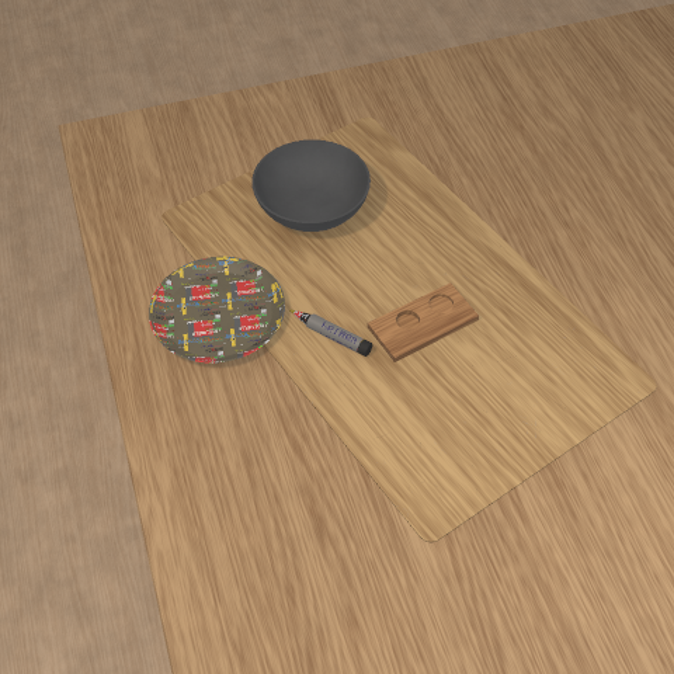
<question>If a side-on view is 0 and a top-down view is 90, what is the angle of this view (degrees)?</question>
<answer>53</answer>
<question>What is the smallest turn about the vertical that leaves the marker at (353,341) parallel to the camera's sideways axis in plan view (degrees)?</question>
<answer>33</answer>
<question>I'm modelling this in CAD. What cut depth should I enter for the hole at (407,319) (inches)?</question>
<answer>0.3</answer>
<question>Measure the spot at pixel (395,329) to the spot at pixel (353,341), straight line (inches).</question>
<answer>2.1</answer>
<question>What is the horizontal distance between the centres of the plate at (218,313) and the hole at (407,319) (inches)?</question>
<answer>8.5</answer>
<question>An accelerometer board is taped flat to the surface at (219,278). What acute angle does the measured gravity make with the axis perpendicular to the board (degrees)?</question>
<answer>2</answer>
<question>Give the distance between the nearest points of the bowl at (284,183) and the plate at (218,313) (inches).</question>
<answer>2.3</answer>
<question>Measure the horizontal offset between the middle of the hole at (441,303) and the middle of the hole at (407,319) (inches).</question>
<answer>1.8</answer>
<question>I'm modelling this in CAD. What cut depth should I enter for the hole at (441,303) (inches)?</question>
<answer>0.2</answer>
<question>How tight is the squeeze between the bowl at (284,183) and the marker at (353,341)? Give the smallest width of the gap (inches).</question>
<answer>4.1</answer>
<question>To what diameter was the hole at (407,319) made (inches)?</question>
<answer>1.1</answer>
